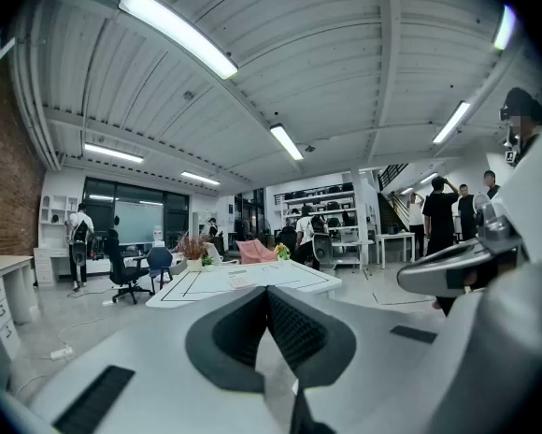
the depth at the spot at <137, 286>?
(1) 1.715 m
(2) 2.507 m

1

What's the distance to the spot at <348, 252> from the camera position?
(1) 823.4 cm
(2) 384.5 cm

2

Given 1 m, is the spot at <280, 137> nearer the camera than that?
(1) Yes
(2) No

2

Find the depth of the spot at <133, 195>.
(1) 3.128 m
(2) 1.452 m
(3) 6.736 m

1

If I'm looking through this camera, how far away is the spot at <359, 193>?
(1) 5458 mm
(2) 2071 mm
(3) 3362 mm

3

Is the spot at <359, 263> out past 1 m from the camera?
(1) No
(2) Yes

2

